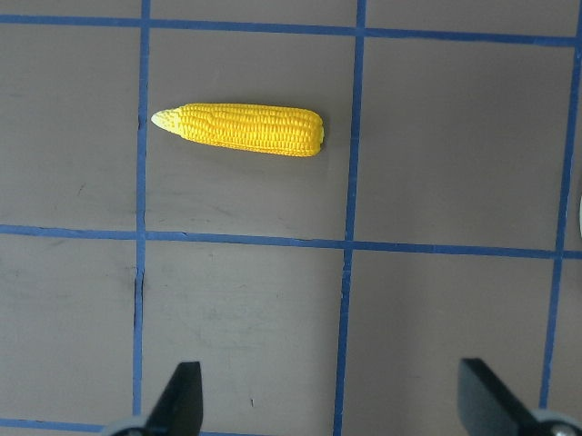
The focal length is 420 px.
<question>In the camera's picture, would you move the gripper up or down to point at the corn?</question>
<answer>Up, in the image.</answer>
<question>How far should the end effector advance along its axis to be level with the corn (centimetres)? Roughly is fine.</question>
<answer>About 28cm.</answer>
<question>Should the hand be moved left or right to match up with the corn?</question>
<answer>It's left for the corn.</answer>
